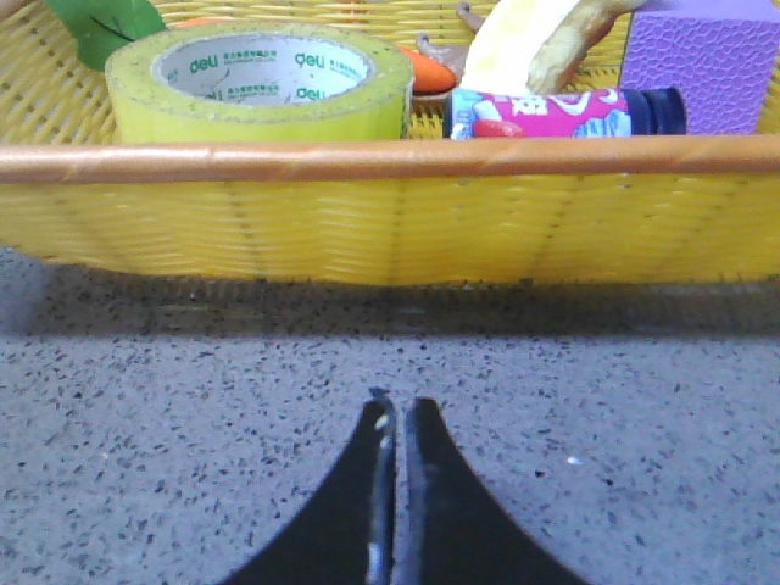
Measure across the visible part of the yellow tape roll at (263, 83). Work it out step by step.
Actual span ≈ 10.7 cm
Edge pixels: (106, 82), (413, 80)
Span in pixels = √((413 - 106)² + (82 - 80)²) = 307 px
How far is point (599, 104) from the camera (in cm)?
20.8
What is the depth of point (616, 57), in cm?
35.7
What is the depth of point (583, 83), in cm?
34.9
